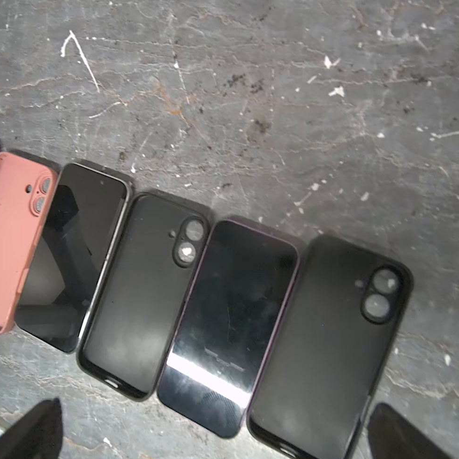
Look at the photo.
**Imagine arms parked at each side of the frame. Which arm, right or left, would need to stretch less to reach the pink phone case at <11, 209>?
(A) left
(B) right**
A

**Which side edge of the frame is the pink phone case at <11, 209> closest to: right or left?
(A) left
(B) right**
A

